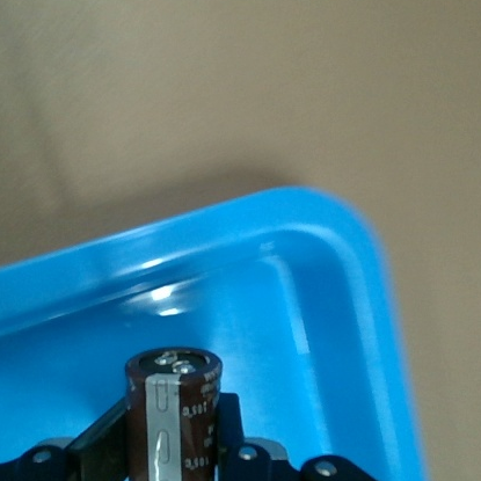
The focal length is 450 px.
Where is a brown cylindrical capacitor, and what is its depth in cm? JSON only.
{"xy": [172, 381], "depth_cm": 12.2}
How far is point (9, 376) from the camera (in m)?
0.155
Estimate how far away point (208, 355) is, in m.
0.137
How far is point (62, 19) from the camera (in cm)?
15.0
